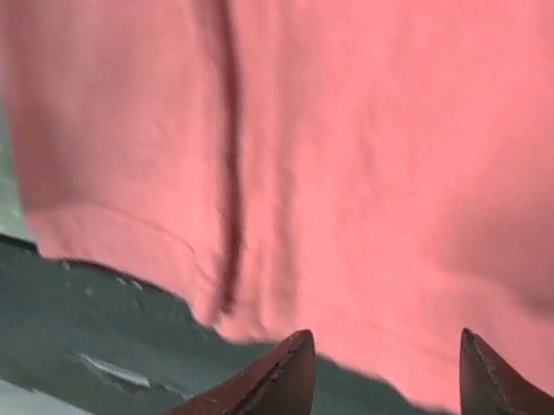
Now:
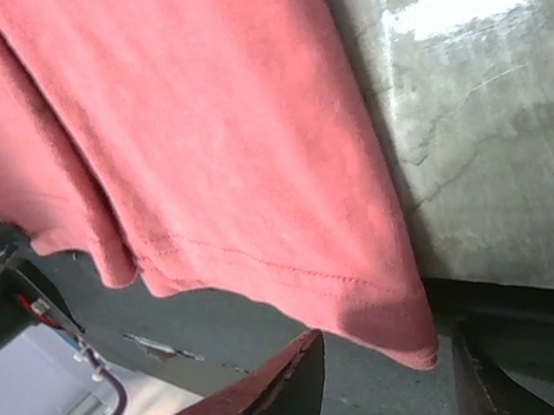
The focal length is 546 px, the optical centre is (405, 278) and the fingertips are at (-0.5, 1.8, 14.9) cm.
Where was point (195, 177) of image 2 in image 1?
[382, 254]
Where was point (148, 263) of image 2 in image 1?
[249, 313]
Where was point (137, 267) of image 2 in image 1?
[228, 312]
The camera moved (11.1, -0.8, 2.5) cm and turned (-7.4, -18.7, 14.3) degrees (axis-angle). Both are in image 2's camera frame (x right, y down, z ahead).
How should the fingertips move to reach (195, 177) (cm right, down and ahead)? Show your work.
Same point in image 1: (382, 254)
Lens distortion: small
Corrected for the turn = (382, 254) rotated by (7.4, 18.7, -14.3) degrees = (549, 164)
Disparity in x = 549 - 195 = 354 px
Pixels from centre = 549 - 405 = 144 px
Depth = (focal length · move right - pixels from centre · move ahead) / disparity = (546 · 11.1 - 144 · 2.5) / 354 = (6060.6 - 360) / 354 = 5700.6 / 354 = 16.1 cm
Right of the camera = (x - centre x) · depth / focal length = (195 - 405) · 16.1 / 546 = -6.2 cm
Down from the camera = (y - centre y) · depth / focal length = (177 - 278) · 16.1 / 546 = -3.0 cm
From the fingertips = (right, down, depth) - fingertips = (-6.2, -3.0, 16.1) - (-0.5, 1.8, 14.9) = (-5.7, -4.8, 1.2) cm
Between the fingers? no
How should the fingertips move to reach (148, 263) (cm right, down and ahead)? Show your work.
Same point in image 1: (249, 313)
Lens distortion: small
Corrected for the turn = (249, 313) rotated by (7.4, 18.7, -14.3) degrees = (434, 257)
Disparity in x = 434 - 148 = 286 px
Pixels from centre = 434 - 405 = 29 px
Depth = (focal length · move right - pixels from centre · move ahead) / disparity = (546 · 11.1 - 29 · 2.5) / 286 = (6060.6 - 72.5) / 286 = 5988.1 / 286 = 20.9 cm
Right of the camera = (x - centre x) · depth / focal length = (148 - 405) · 20.9 / 546 = -9.8 cm
Down from the camera = (y - centre y) · depth / focal length = (263 - 278) · 20.9 / 546 = -0.6 cm
From the fingertips = (right, down, depth) - fingertips = (-9.8, -0.6, 20.9) - (-0.5, 1.8, 14.9) = (-9.3, -2.4, 6.0) cm
Between the fingers? no
